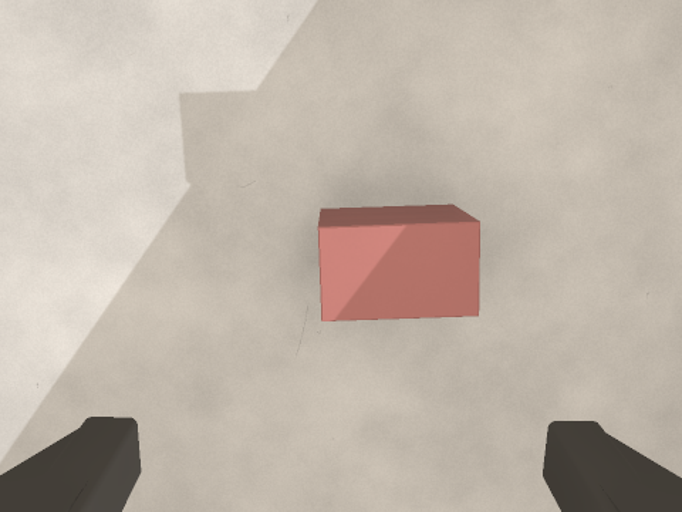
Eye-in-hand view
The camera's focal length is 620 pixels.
Which is the far one, the block at 398,262 or pixel 496,167?
(A) the block at 398,262 (B) pixel 496,167
Answer: (B) pixel 496,167
How far does pixel 236,477 lie from the point of view of this shot?
(A) 26.0 cm (B) 14.1 cm
Answer: (A) 26.0 cm
Would you say pixel 24,404 lies more than 40 cm from where the camera is?
(A) Yes (B) No
Answer: (B) No
the depth at pixel 608,388?
(A) 25.4 cm (B) 13.6 cm (C) 47.5 cm (D) 7.3 cm
Answer: (A) 25.4 cm
